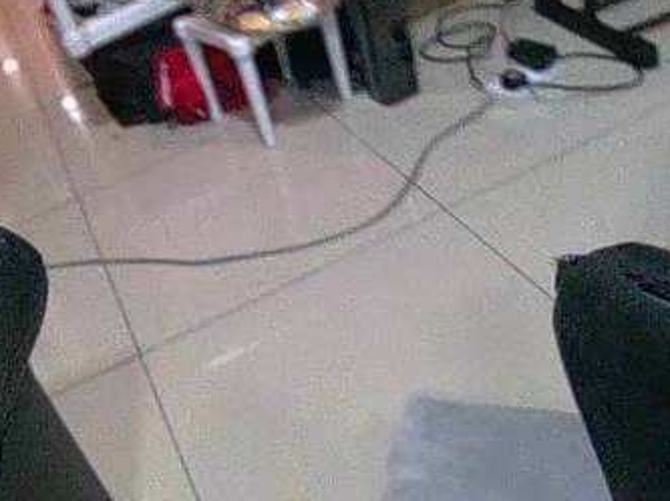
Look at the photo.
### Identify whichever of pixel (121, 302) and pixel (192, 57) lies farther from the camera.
pixel (192, 57)

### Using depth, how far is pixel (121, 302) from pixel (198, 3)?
approximately 0.60 m

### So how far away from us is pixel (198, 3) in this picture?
approximately 1.57 m

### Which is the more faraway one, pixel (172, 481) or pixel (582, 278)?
pixel (172, 481)

